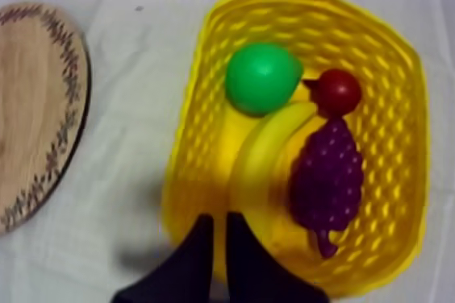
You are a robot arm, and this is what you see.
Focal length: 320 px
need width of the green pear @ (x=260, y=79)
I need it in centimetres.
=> My estimate is 5.9 cm.
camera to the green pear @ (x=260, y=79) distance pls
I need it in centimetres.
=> Close to 23.6 cm.
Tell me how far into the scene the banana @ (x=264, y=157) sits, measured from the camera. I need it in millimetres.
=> Close to 271 mm.
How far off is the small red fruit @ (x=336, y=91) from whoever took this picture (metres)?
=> That's 0.262 m.
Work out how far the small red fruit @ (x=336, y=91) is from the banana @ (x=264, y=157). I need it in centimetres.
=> Around 8.7 cm.
